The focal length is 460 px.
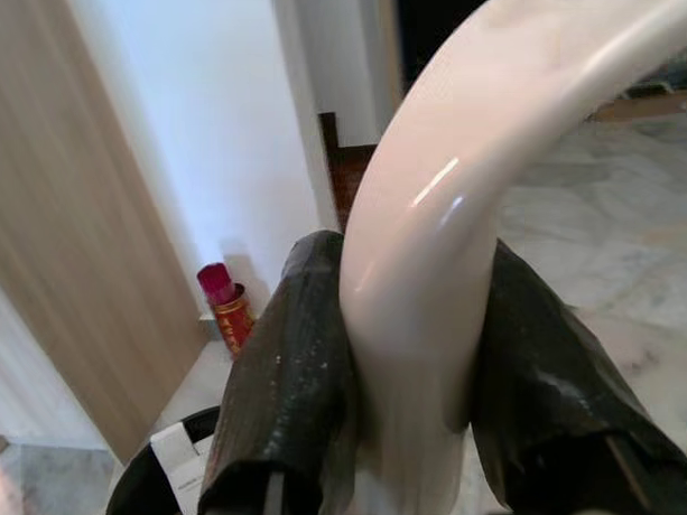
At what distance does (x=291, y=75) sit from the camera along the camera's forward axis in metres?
0.926

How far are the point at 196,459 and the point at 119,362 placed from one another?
1.336ft

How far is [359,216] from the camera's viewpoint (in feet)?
0.198

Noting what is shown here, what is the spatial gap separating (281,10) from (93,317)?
734mm

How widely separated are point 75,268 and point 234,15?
598 millimetres

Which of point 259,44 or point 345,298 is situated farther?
point 259,44

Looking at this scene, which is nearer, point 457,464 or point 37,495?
point 457,464

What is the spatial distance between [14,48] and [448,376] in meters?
1.063

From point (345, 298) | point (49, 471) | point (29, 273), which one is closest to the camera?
point (345, 298)

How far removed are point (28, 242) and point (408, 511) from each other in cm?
97.2

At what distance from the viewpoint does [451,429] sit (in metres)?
0.070

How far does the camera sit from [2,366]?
90.9 cm

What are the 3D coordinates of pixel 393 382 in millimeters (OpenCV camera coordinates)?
(7, 17, 63)

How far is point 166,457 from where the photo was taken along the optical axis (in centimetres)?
71.3

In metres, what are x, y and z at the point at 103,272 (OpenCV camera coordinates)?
(-0.521, 0.032, 0.984)

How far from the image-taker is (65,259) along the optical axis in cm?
90.1

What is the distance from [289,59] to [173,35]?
0.798ft

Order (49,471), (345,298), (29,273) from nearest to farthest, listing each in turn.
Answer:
1. (345,298)
2. (29,273)
3. (49,471)

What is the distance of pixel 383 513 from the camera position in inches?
3.08

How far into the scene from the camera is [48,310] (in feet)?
2.839

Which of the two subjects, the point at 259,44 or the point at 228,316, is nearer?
the point at 259,44

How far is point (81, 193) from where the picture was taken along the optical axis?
939 mm

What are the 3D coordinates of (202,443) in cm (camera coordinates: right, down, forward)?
(-23.1, 30.5, 74.4)
